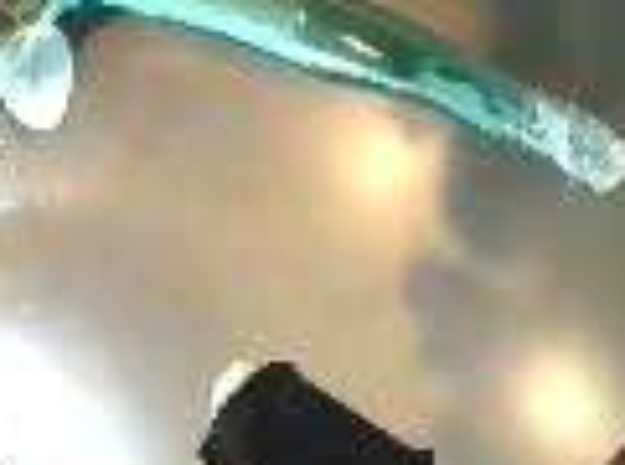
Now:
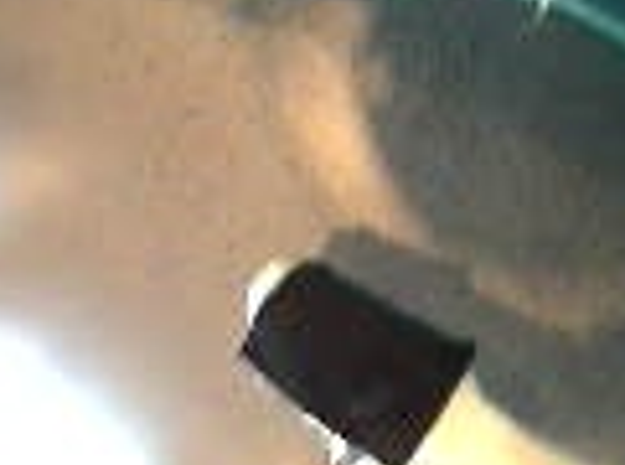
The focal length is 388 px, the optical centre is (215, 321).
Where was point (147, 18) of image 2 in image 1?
[263, 79]
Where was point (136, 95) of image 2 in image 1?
[255, 110]
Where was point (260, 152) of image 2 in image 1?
[306, 135]
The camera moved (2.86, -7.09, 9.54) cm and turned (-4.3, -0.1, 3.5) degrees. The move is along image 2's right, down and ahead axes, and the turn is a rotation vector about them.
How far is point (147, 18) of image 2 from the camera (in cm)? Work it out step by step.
Same point in image 1: (263, 79)
Lens distortion: too large to triangulate
Depth ≈ 6.1 cm
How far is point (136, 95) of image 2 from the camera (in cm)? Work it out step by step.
Same point in image 1: (255, 110)
Lens distortion: too large to triangulate
Depth ≈ 7.0 cm
